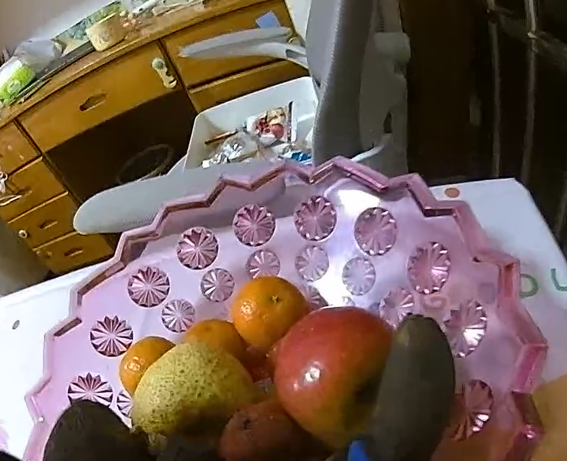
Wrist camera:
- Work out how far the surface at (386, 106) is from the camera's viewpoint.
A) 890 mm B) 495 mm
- B
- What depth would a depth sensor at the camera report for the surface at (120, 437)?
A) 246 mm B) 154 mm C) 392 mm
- B
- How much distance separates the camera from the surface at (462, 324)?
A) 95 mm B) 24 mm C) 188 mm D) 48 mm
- C
